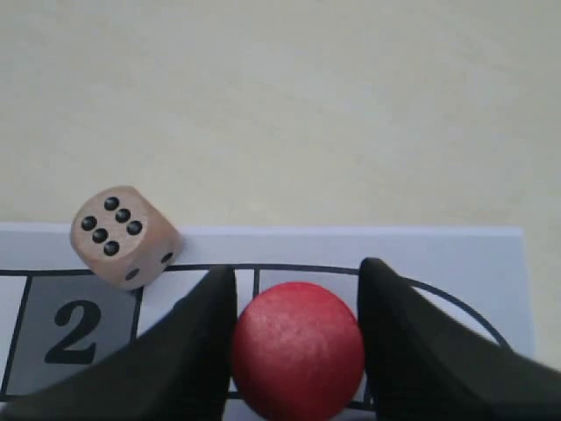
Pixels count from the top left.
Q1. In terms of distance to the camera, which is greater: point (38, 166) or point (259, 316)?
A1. point (38, 166)

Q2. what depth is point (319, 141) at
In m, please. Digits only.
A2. 0.192

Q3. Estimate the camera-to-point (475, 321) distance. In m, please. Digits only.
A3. 0.160

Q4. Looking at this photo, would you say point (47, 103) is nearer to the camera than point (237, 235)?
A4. No

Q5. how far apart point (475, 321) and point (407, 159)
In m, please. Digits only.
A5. 0.069

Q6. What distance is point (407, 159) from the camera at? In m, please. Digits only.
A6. 0.186

